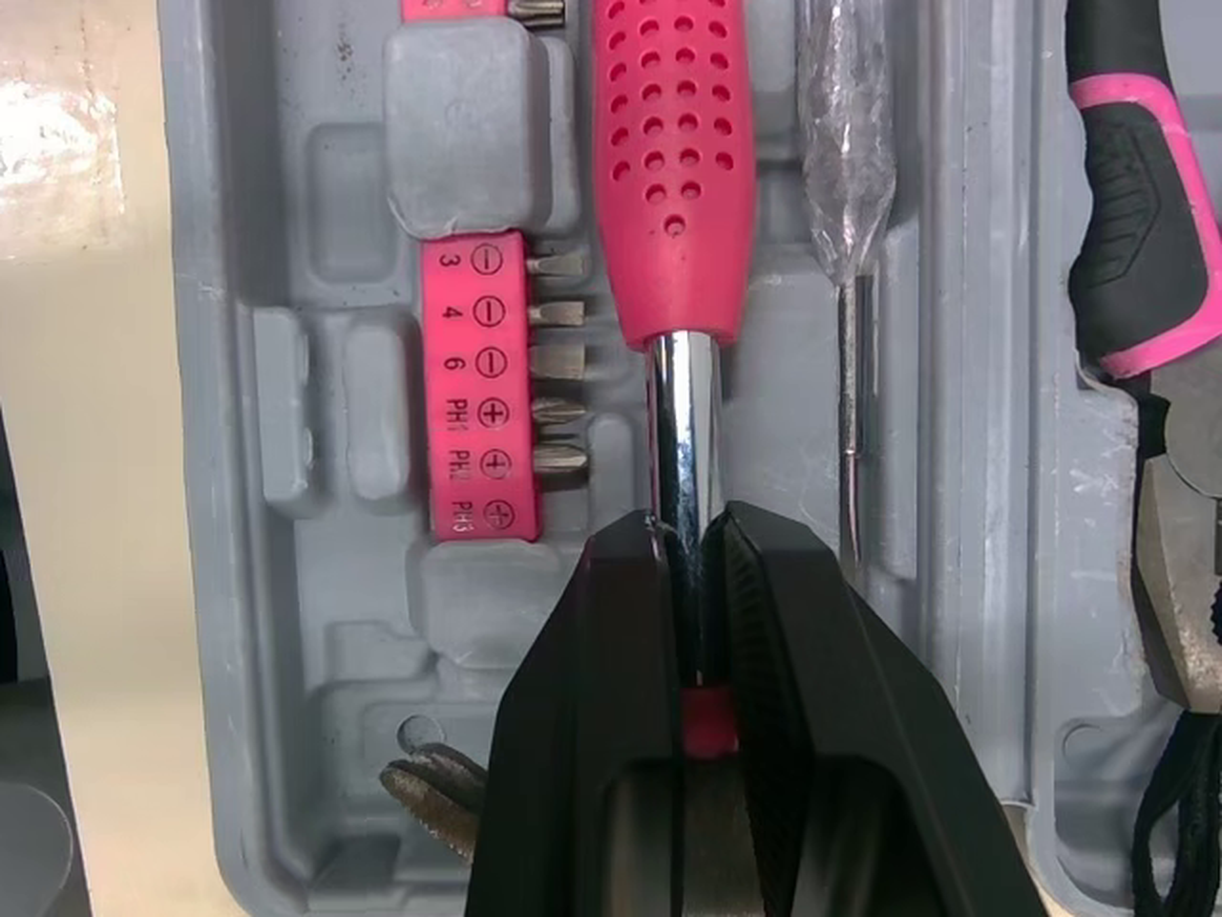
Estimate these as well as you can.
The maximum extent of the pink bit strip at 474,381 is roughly 4.8 centimeters.
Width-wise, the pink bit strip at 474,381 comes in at 1.7 centimeters.
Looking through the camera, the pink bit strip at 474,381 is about 11.9 centimeters away.
